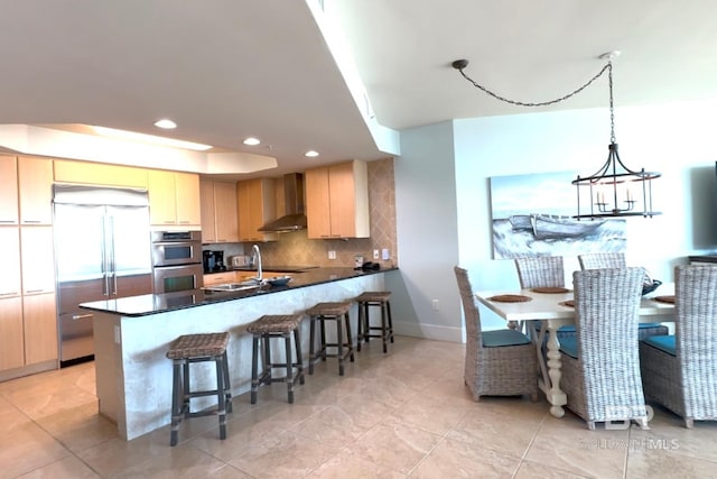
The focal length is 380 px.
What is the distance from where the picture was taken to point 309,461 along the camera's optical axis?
2.22 m

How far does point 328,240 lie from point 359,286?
135cm

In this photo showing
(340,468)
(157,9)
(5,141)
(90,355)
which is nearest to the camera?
(157,9)

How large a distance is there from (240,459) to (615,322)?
244cm

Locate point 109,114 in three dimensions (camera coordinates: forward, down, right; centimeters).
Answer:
(287, -93, -187)

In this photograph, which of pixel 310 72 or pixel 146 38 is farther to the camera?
pixel 310 72

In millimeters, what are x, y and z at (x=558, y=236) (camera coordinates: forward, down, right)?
(4297, -38, 2248)

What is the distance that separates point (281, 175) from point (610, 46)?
457cm

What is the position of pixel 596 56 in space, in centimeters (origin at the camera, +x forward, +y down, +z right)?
(299, -143, 186)

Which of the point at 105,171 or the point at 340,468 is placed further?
the point at 105,171

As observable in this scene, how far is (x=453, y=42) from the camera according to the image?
268 centimetres

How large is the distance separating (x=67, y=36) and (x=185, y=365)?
196 centimetres

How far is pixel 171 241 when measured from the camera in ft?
16.6

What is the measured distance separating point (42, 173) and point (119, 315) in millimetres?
2602

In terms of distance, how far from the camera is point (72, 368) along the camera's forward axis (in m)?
4.14

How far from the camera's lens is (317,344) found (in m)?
4.09

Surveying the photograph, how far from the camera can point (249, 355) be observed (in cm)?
338

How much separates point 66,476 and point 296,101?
8.96 feet

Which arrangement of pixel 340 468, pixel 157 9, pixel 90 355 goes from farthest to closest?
pixel 90 355 → pixel 340 468 → pixel 157 9

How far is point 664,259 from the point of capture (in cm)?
416

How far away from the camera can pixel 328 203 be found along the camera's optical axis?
530cm

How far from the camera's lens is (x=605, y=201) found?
9.07 feet

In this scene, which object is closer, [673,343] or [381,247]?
[673,343]
